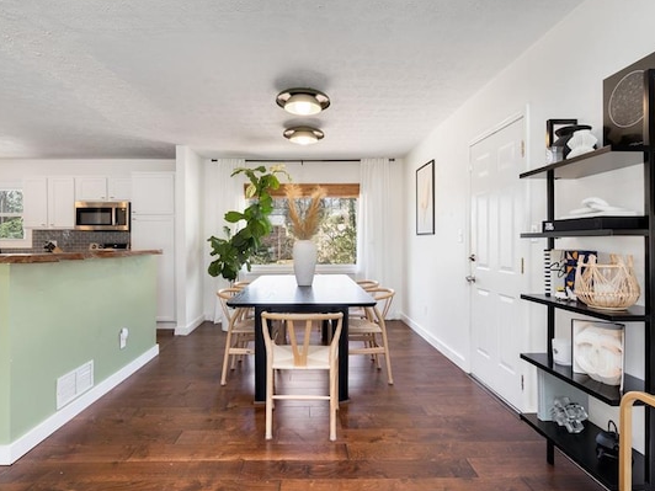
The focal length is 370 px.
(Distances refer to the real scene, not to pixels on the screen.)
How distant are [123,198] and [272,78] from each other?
367cm

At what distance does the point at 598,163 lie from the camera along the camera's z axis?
170 centimetres

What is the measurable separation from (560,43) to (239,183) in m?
4.32

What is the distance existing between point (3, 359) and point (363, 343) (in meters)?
3.57

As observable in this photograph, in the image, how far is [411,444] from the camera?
226cm

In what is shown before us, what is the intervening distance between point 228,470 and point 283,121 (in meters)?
3.21

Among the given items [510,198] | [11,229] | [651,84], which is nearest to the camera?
[651,84]

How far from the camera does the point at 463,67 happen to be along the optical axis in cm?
275

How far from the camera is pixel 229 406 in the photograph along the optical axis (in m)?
2.73

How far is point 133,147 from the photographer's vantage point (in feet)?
15.9

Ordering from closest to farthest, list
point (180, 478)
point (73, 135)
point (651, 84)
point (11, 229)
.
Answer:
point (651, 84), point (180, 478), point (73, 135), point (11, 229)

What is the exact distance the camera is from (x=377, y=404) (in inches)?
111

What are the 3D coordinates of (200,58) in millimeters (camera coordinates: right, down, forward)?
(-899, -1313, 2518)

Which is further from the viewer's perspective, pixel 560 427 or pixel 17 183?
pixel 17 183

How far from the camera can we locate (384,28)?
7.26 ft

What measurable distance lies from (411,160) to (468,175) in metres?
1.99

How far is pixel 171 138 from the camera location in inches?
177

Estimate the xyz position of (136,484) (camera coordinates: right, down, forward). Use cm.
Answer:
(-99, 122, 183)

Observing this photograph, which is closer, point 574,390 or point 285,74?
point 574,390

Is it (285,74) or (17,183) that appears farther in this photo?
(17,183)

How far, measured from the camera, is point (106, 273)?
2987 millimetres

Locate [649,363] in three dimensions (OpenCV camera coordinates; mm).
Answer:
(1257, 463, 1507)

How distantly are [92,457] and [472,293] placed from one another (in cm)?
309
